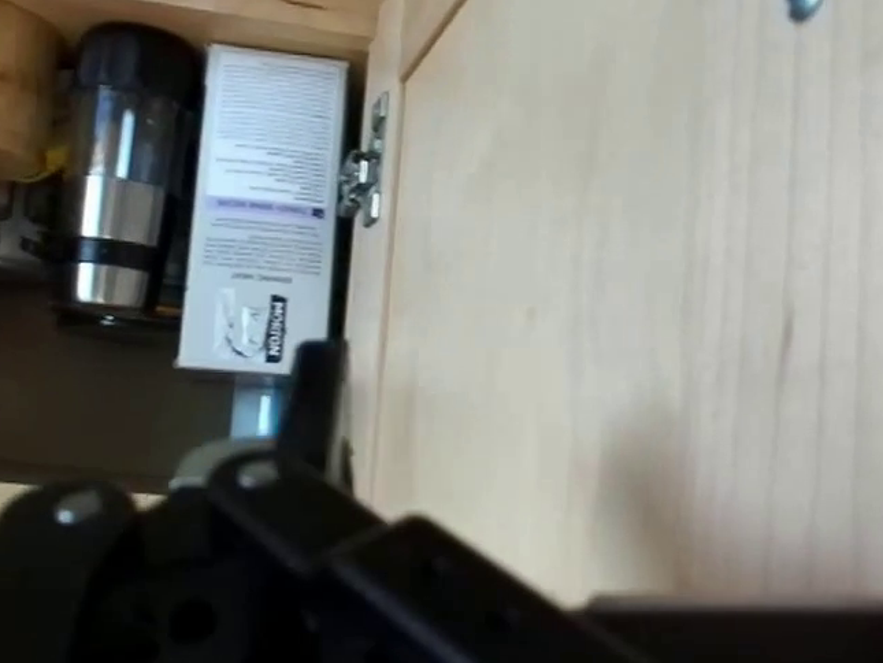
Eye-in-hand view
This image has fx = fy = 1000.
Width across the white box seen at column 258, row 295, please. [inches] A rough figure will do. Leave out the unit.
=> 3
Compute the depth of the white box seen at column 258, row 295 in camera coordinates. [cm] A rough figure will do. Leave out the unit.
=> 49
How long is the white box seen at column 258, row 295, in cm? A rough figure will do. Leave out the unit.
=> 16
